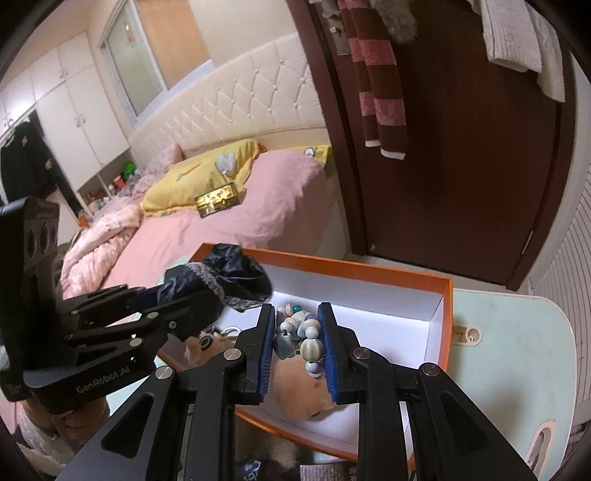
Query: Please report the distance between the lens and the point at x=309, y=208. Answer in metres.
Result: 0.652
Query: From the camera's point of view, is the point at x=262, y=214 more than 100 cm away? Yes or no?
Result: no
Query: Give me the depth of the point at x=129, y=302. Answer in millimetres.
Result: 136
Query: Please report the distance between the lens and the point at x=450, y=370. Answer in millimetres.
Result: 139
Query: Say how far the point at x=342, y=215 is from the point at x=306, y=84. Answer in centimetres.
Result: 50.1
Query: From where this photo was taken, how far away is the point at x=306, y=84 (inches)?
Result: 21.7
